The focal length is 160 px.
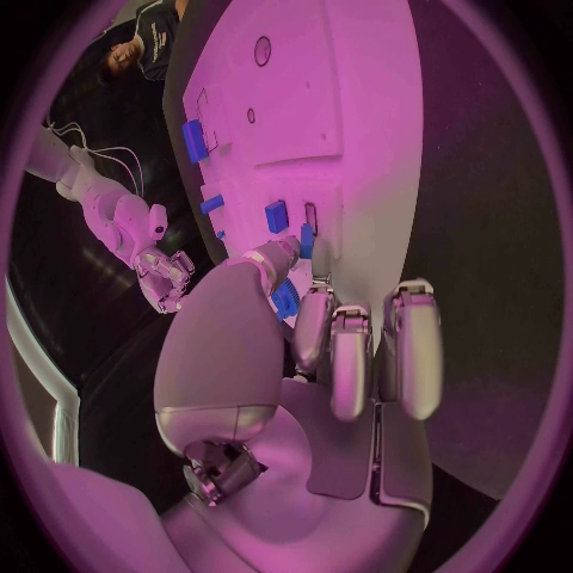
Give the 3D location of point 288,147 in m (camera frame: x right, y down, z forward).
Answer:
(-0.001, -0.090, 0.113)

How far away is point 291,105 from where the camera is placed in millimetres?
91

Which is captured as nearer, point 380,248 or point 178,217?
point 380,248

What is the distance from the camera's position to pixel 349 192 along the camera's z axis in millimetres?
104

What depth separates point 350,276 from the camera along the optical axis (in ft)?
0.459

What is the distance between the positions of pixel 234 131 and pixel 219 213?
0.148 meters

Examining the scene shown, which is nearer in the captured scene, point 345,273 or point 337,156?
point 337,156

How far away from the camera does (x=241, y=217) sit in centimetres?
24.5

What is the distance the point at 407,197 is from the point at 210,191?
30.8cm

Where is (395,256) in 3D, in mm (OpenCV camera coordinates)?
(75, -17, 100)

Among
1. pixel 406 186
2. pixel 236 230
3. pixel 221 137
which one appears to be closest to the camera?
pixel 406 186

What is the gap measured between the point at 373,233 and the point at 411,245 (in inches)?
1.11

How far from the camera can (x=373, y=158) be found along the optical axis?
0.080 meters

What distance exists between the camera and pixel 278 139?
11.5cm

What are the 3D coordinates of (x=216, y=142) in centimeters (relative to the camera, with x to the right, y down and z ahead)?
(-9.2, -14.6, 16.2)

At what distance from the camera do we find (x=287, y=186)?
136 millimetres

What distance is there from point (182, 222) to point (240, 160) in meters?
1.163

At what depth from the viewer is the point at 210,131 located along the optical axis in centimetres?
16.2

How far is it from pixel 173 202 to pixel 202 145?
103.3 centimetres

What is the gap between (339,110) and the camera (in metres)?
0.077

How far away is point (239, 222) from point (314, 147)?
18.2cm

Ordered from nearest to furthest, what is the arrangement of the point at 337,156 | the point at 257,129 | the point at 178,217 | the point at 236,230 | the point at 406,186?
the point at 406,186, the point at 337,156, the point at 257,129, the point at 236,230, the point at 178,217

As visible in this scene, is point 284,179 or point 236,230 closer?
point 284,179
